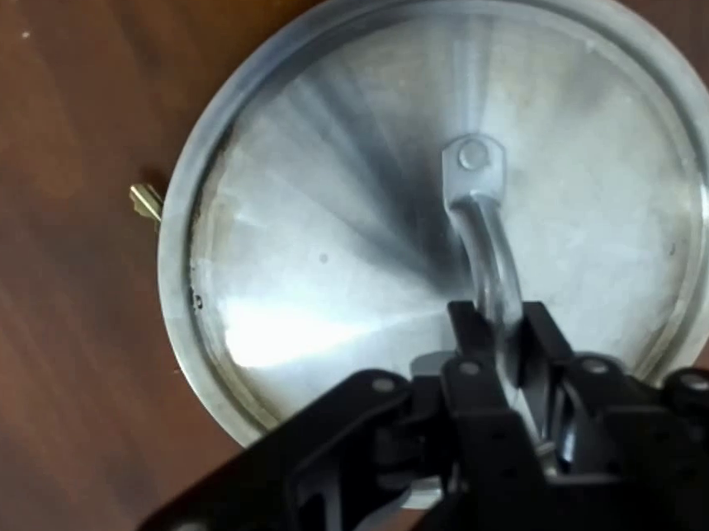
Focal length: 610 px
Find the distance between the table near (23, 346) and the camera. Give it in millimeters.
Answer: Its depth is about 216 millimeters.
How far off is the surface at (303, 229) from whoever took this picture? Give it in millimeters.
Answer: Depth: 186 millimeters.
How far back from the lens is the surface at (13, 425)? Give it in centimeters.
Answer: Its depth is about 23.1 centimeters.
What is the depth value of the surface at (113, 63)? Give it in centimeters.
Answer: Close to 17.5 centimeters.
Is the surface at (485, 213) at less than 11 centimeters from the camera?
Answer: no
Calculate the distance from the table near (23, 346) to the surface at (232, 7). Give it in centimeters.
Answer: 13.5 centimeters
